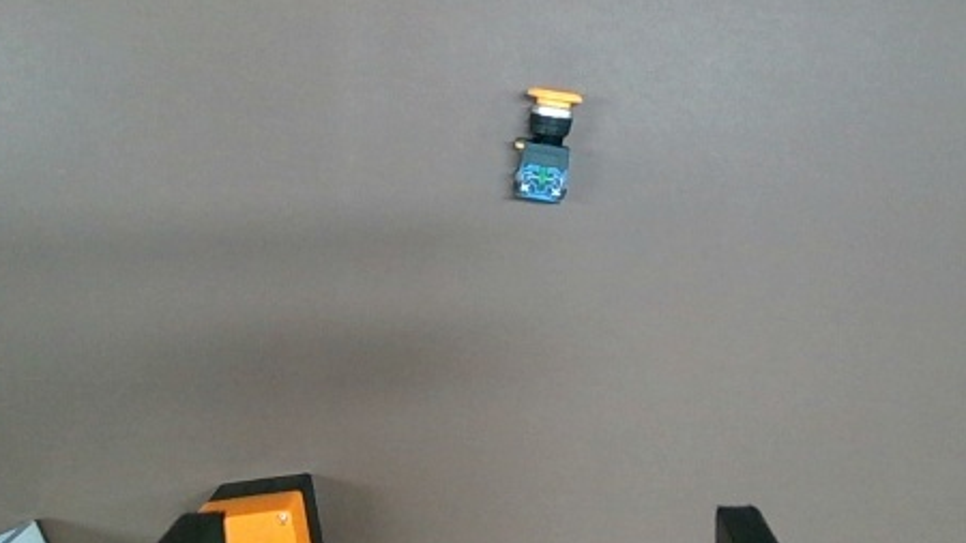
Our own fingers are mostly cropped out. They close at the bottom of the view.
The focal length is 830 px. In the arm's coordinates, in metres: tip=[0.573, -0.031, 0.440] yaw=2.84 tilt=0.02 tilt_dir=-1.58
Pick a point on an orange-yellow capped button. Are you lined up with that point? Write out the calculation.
Orange-yellow capped button: at (546, 149)
Spot straight below the gripper: (510, 246)
Offset right in the image ~ 0.026 m
Offset up in the image ~ 0.071 m
Image right, in the arm's axes = (cos(yaw), sin(yaw)) = (cos(2.84), sin(2.84)) = (-0.955, 0.297)
Image up, in the arm's axes = (-sin(yaw), cos(yaw)) = (-0.297, -0.955)
Move = offset right * image right + offset up * image up = 0.026 * (-0.955, 0.297) + 0.071 * (-0.297, -0.955) = (-0.046, -0.060) m
Goal = tip + move = (0.573, -0.031) + (-0.046, -0.060) = (0.527, -0.091) m
Length of the move = sqrt((-0.046)**2 + (-0.060)**2) = 0.076 m
Lined up (within 0.02 m)? 0.076 >= 0.02, so no
